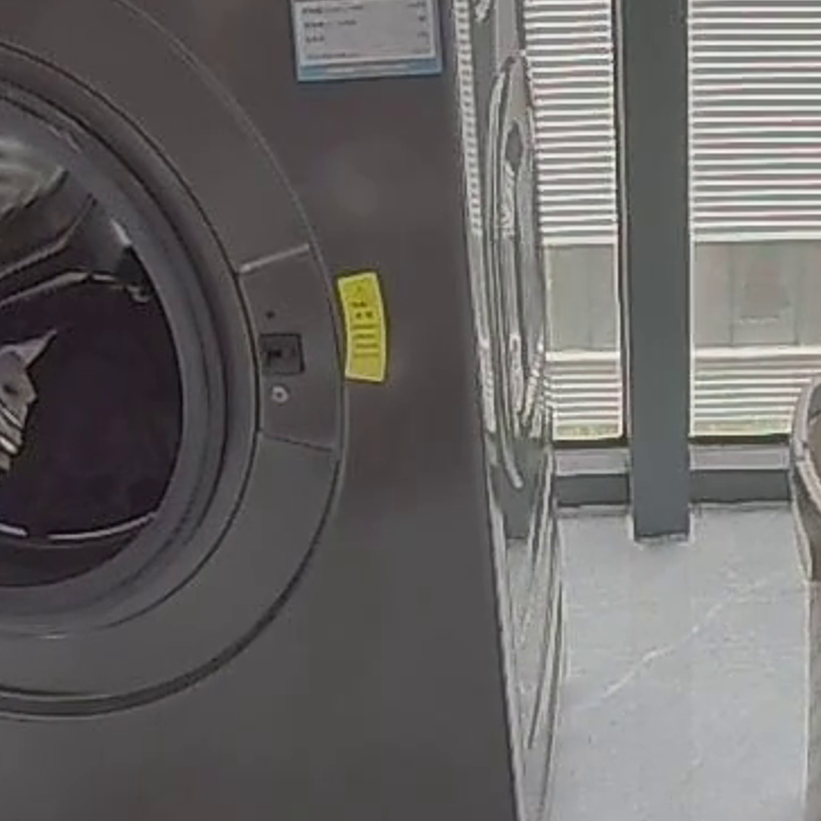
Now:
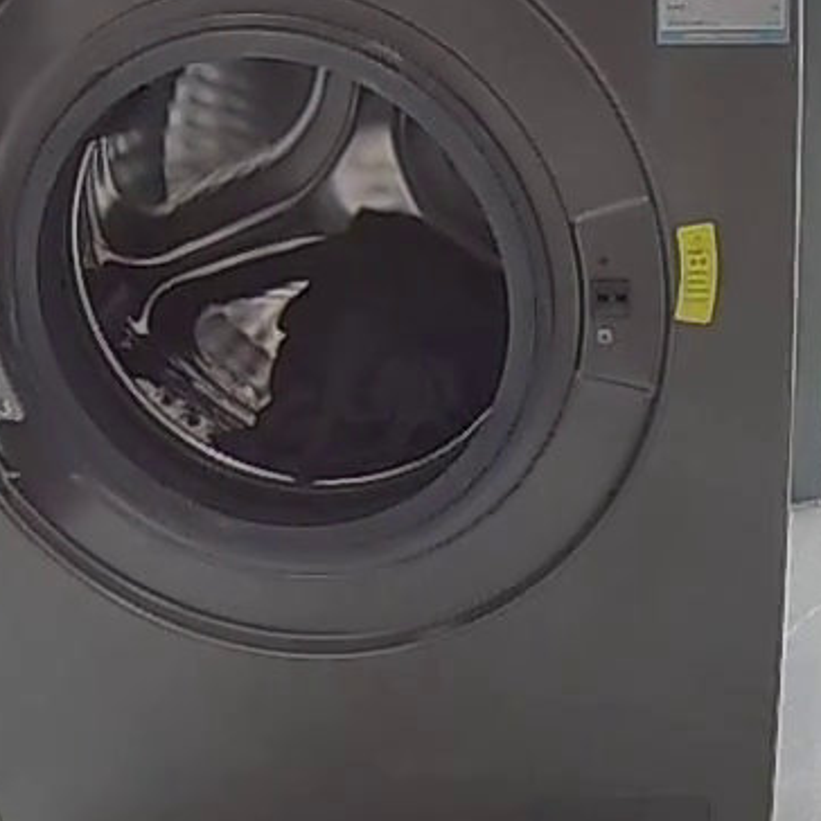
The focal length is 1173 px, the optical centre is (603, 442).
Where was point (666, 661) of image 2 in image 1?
[389, 733]
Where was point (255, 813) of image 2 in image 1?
out of view
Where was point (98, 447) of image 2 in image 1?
out of view
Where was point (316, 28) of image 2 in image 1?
out of view
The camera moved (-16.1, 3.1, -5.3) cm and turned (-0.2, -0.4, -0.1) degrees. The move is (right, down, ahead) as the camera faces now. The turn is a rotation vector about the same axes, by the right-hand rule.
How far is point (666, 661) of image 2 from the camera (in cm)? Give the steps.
Same point in image 1: (389, 733)
Lens distortion: small
Without the rotation = (389, 733) rotated by (0.2, 0.4, 0.1) degrees = (397, 728)
Disparity in x = 397 − 666 = -269 px
Pixels from centre = 397 − 603 = -206 px
Depth = (focal length × move right − pixels from centre × move ahead) / disparity = (1173 × (-16.1) − (-206) × (-5.3)) / (-269) = (-18885.3 − 1091.8) / (-269) = -19977.1 / (-269) = 74.3 cm
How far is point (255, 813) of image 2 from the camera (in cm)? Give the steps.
Same point in image 1: out of view, so can't triangulate
Depth ≈ 80.4 cm
